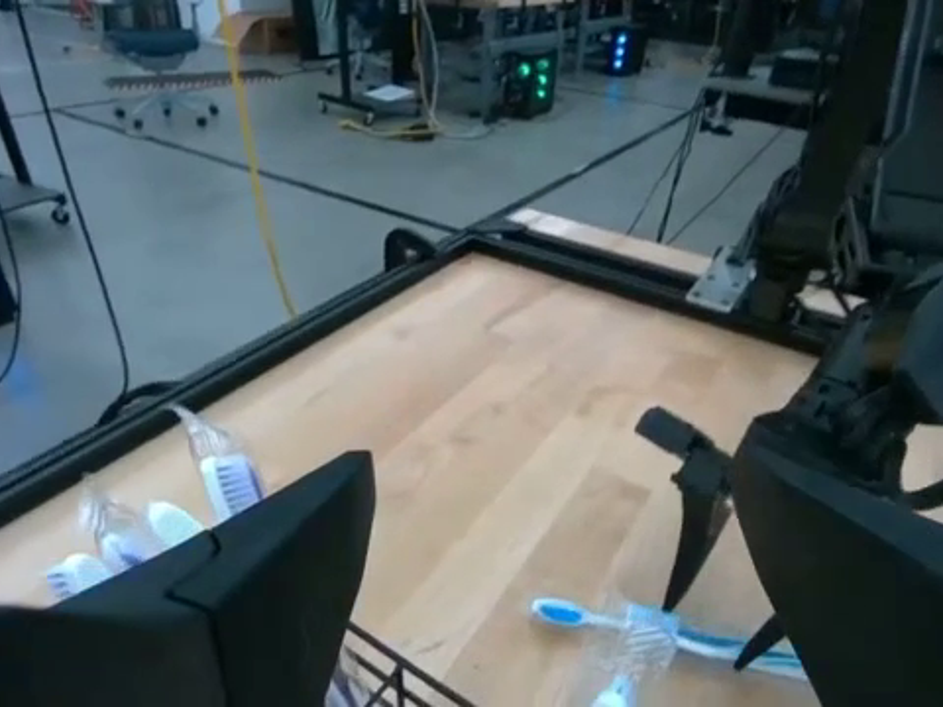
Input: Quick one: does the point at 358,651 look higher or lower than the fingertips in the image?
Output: lower
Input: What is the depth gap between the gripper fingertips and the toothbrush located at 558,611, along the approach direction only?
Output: 20.9 centimeters
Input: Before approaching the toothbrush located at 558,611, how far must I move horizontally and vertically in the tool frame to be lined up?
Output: right 2.9 centimeters and down 21.6 centimeters
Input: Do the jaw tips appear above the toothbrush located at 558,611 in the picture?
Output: yes
